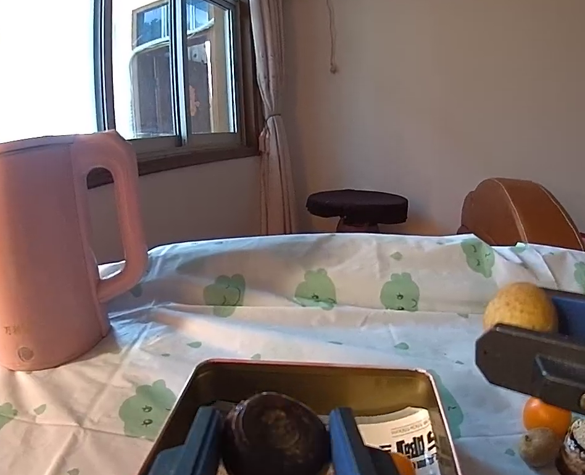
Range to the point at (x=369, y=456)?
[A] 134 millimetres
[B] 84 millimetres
[B]
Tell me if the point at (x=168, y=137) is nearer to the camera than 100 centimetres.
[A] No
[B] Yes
[A]
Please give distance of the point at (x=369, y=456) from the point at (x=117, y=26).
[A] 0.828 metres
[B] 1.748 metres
[B]
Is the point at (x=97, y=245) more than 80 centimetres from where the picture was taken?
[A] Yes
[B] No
[A]
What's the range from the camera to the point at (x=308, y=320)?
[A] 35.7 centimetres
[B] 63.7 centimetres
[A]
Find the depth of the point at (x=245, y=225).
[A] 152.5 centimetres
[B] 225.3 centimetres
[B]
